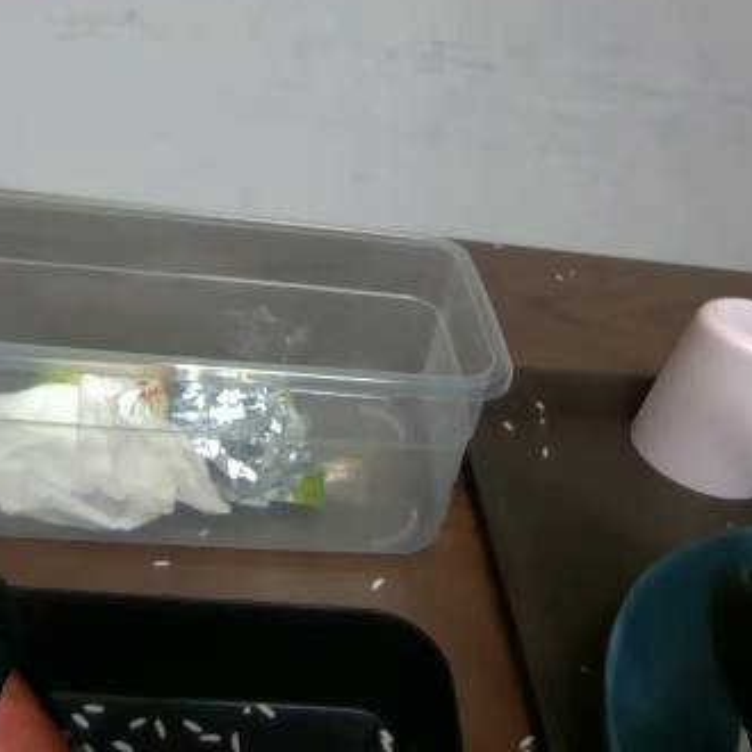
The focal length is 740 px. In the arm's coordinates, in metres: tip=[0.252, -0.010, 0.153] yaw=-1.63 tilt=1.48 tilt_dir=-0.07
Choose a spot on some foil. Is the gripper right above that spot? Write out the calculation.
Foil: at (242, 422)
Spot straight below the gripper: below the picture
Offset right in the picture: about -0.031 m
Offset up in the picture: about 0.151 m
Picture right, in the arm's axes = (cos(yaw), sin(yaw)) = (cos(-1.63), sin(-1.63)) = (-0.059, -0.998)
Picture up, in the arm's axes = (-sin(yaw), cos(yaw)) = (0.998, -0.059)
Move = offset right * picture right + offset up * picture up = -0.031 * (-0.059, -0.998) + 0.151 * (0.998, -0.059) = (0.153, 0.022) m
Target = tip + move = (0.252, -0.010) + (0.153, 0.022) = (0.405, 0.012) m
Distance to move = sqrt(0.153^2 + 0.022^2) = 0.155 m
Lined up (within 0.02 m)? 0.155 >= 0.02, so no
